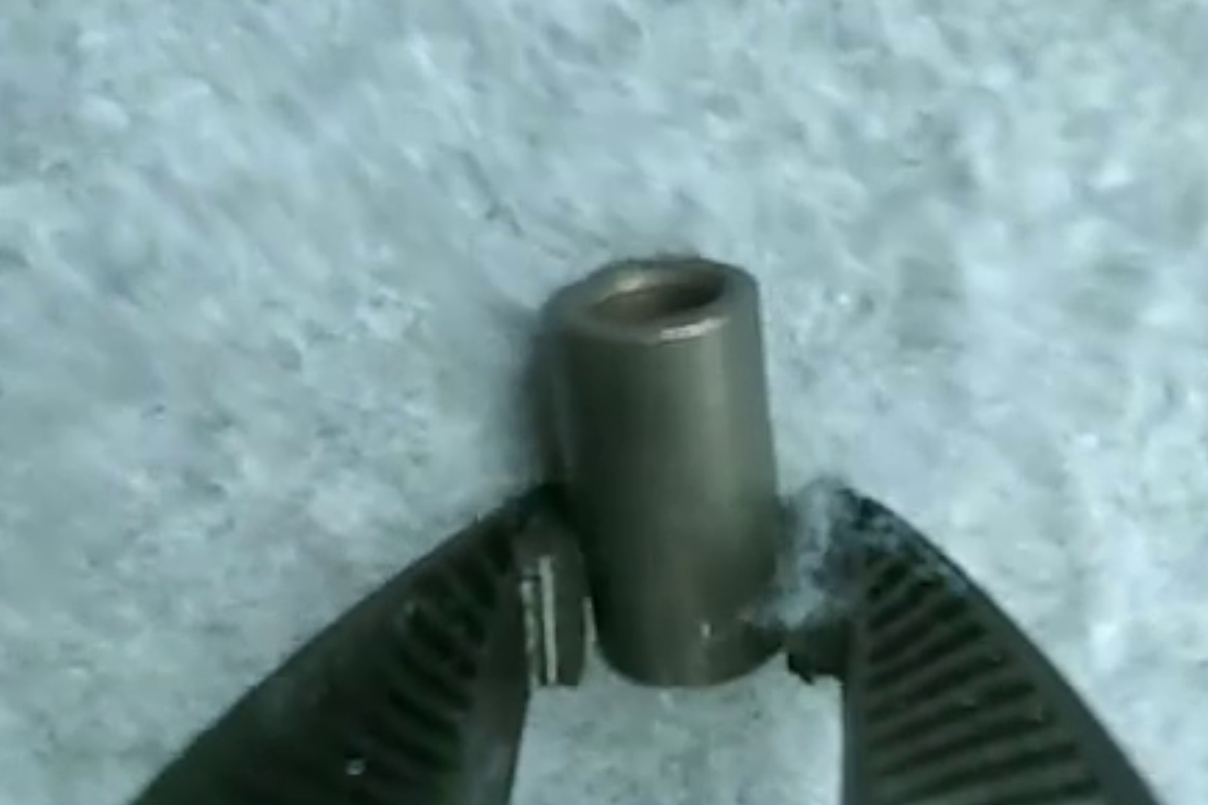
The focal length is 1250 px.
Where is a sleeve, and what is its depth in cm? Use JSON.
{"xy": [662, 467], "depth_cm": 10.2}
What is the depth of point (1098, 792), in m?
0.086
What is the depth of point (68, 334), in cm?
11.2
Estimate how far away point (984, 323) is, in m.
0.112
